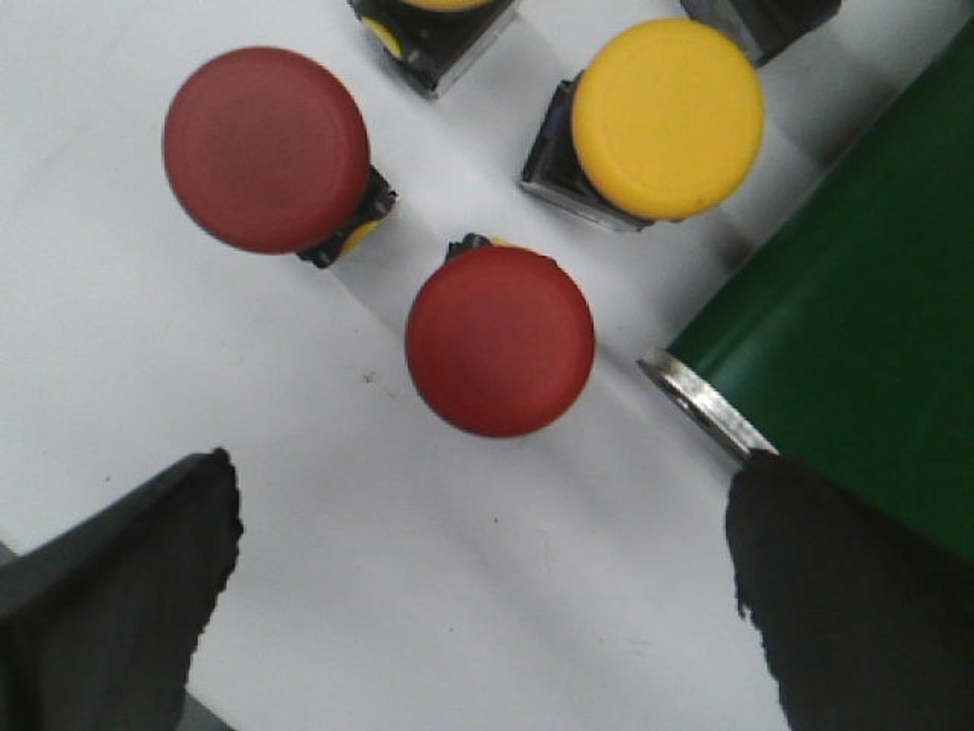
Query: Which side of the red button at pixel (265, 140) would I tap, right or left as seen in the image, to move it closer to the yellow button at pixel (667, 113)?
Result: left
Query: After a horizontal flip of the image, would the yellow button at pixel (667, 113) sit on the left side of the red button at pixel (265, 140)?
Result: yes
